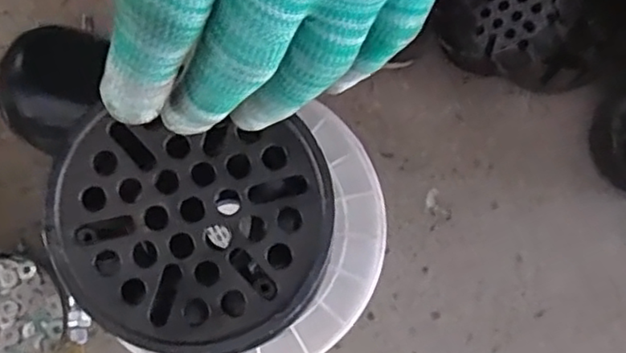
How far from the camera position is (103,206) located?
0.292 metres

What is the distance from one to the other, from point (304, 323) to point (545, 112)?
1.295ft

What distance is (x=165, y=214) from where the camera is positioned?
0.295 meters

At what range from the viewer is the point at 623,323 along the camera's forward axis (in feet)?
2.009

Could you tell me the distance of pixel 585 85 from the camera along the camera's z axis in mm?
641

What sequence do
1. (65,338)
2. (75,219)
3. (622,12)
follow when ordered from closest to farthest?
1. (75,219)
2. (65,338)
3. (622,12)

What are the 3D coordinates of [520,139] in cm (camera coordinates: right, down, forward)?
(20.4, -3.4, 64.9)

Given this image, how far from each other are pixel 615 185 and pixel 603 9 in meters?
0.167

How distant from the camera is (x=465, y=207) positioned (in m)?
0.634

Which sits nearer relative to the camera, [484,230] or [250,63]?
[250,63]

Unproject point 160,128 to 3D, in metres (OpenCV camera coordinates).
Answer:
(-0.074, -0.022, 0.299)

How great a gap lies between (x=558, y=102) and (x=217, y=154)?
0.458m

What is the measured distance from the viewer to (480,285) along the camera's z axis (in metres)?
0.616

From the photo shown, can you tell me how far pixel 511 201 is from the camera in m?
0.633

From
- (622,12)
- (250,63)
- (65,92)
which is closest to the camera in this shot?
(250,63)

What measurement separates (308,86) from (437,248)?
0.446 m

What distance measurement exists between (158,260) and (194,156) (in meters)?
0.053

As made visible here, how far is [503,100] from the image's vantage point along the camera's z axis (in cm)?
65.8

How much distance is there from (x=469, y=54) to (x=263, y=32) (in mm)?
492

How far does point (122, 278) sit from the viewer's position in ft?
0.937

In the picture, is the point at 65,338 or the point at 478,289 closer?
the point at 65,338

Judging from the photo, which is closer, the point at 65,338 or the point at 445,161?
the point at 65,338

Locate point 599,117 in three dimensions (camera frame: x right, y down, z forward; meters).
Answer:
(0.274, -0.053, 0.636)
